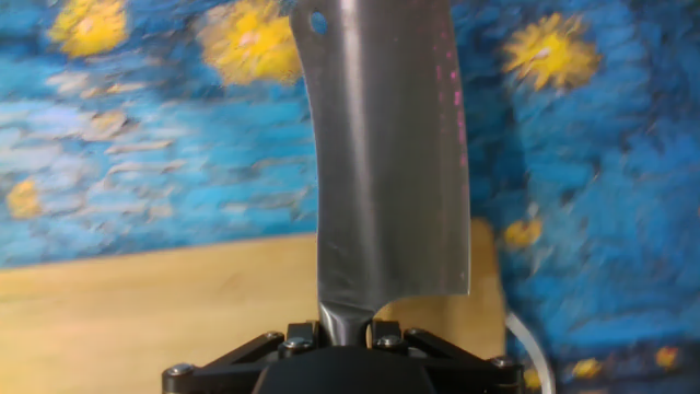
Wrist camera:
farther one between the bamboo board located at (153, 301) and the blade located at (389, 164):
the bamboo board
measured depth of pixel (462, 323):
307 millimeters
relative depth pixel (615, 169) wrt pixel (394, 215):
137 millimeters
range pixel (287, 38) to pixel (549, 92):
172 millimeters
